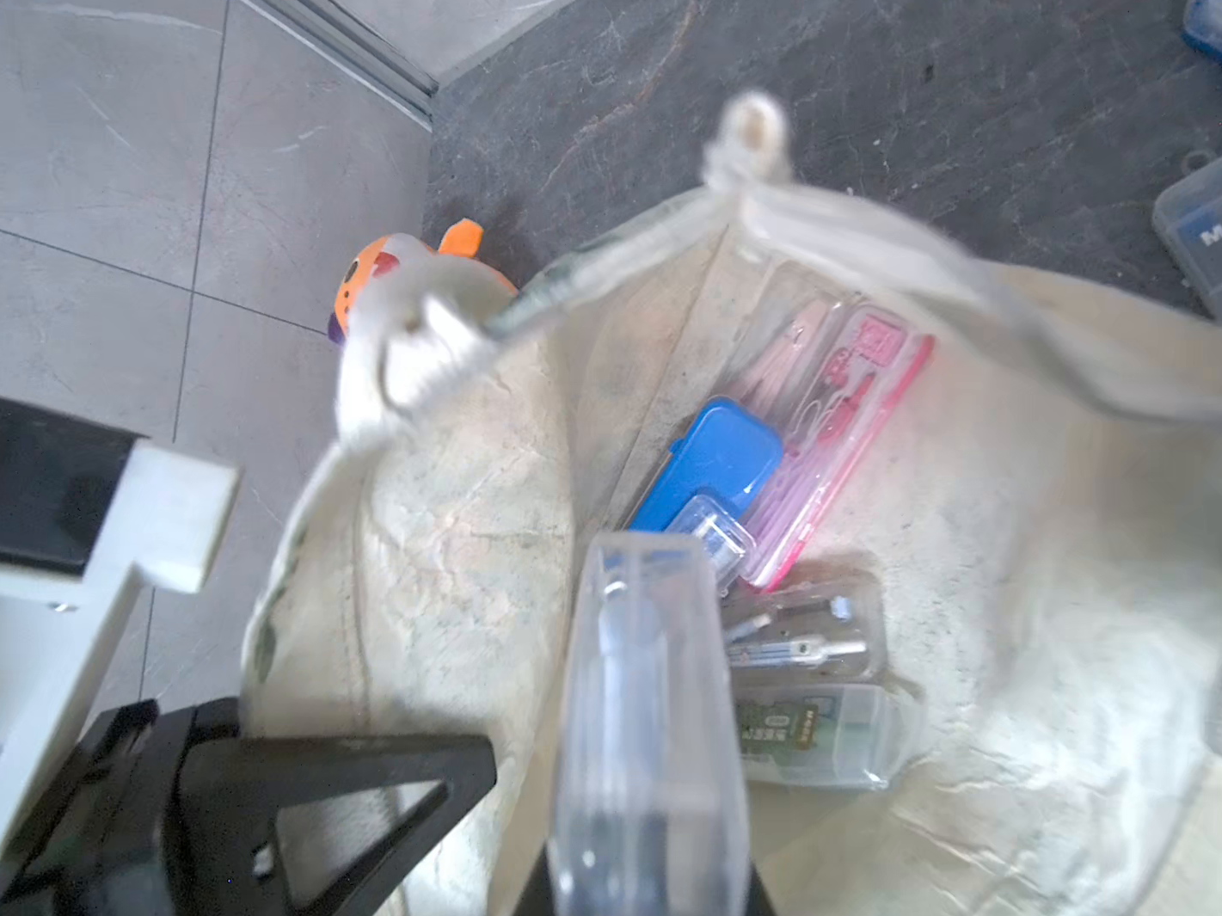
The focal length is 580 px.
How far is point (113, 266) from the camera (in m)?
0.491
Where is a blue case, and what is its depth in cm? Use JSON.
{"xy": [728, 452], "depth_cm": 22.8}
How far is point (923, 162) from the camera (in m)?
0.319
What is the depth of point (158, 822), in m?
0.132
